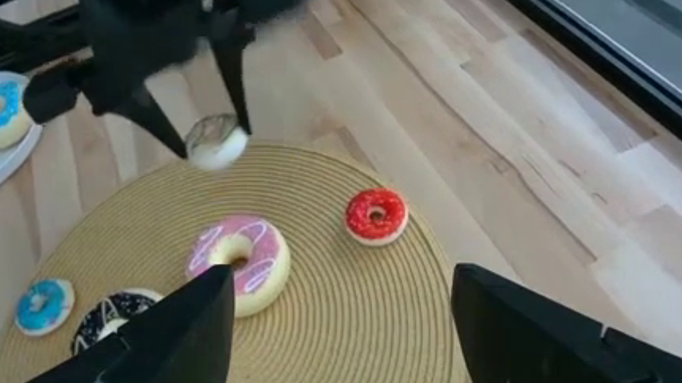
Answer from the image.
Input: Would a leftward swipe starting at the cream donut at (242,238), as seen by the camera, head toward the tiny red donut at (377,216)?
Options: yes | no
Output: no
Input: If the cream donut at (242,238) is handed over to where the tiny red donut at (377,216) sits, which way does it travel in the image, left or right?
Options: left | right
Output: right
